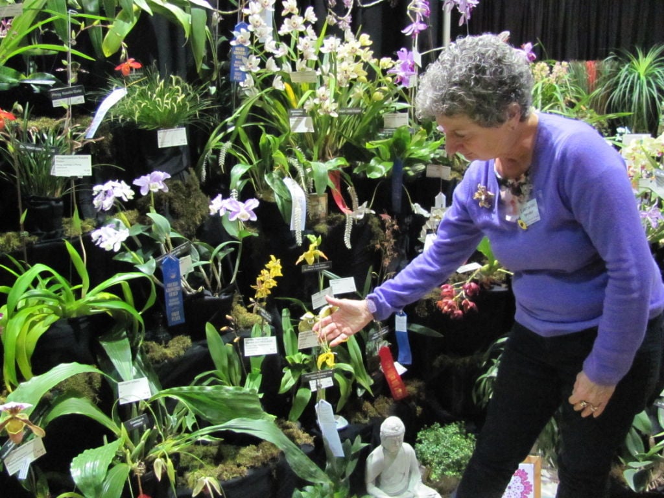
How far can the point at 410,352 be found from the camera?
2436mm

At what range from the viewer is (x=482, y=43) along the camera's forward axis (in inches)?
49.9

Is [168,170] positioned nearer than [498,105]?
No

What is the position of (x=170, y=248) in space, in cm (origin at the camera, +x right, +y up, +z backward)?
(-51, 0, -204)

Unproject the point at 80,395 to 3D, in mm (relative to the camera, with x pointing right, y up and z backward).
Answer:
(-686, -400, -1746)

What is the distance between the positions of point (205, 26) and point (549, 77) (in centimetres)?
156

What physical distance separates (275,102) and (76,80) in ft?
2.32

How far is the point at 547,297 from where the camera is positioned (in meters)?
1.41

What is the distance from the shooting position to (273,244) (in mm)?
2264

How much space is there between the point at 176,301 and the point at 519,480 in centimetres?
128

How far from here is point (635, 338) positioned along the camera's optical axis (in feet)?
4.16

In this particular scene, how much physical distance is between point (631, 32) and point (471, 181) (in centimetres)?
249

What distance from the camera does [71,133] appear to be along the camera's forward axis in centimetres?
204

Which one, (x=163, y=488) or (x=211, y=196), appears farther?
(x=211, y=196)

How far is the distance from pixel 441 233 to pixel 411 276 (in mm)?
135

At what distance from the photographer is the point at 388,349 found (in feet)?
7.48

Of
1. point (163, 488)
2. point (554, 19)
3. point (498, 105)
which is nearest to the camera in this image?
point (498, 105)

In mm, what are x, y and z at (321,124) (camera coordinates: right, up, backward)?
(-38, 469, -2406)

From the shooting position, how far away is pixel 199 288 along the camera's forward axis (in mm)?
2078

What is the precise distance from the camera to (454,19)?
3547mm

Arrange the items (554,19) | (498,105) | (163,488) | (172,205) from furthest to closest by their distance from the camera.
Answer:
(554,19) > (172,205) > (163,488) > (498,105)

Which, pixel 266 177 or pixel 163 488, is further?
pixel 266 177

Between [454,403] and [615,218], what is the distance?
1560mm
